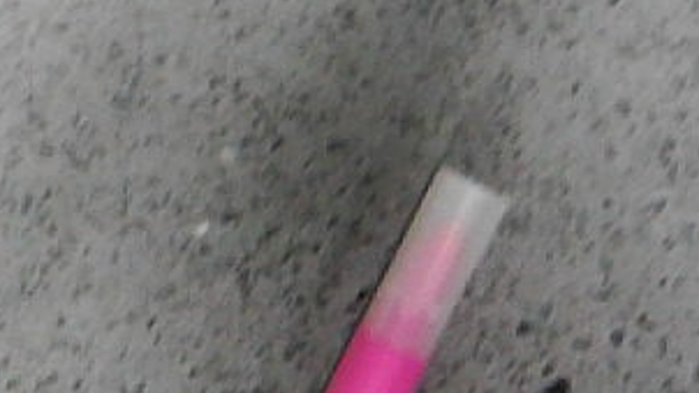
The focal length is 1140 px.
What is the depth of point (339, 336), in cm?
23.6
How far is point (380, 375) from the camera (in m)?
0.22
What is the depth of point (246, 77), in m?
0.24
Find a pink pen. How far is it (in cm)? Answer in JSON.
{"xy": [378, 373], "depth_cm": 22.1}
